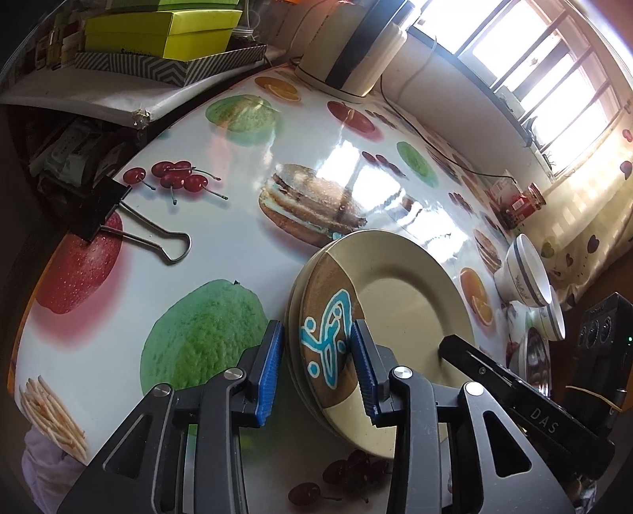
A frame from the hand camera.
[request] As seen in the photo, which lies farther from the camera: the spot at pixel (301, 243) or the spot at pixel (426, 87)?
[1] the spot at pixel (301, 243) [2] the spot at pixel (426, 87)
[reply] 2
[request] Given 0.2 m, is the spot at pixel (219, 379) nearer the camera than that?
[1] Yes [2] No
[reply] 1
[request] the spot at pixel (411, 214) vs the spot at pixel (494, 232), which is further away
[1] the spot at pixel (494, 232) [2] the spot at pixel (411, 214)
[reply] 1
